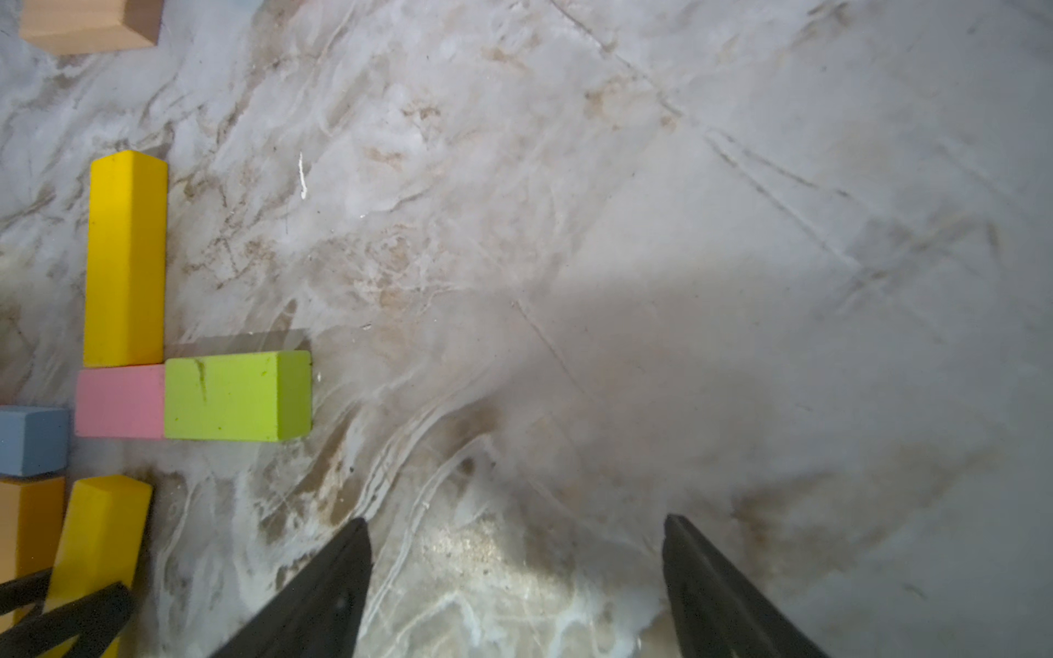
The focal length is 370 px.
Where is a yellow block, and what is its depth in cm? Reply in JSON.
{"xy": [129, 176], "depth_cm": 16.3}
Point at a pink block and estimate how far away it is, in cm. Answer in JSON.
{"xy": [118, 393], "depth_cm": 15.6}
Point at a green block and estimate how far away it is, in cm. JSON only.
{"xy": [232, 396], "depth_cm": 13.6}
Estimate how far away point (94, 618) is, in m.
0.14
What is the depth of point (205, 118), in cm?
17.0
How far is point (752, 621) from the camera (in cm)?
6.2
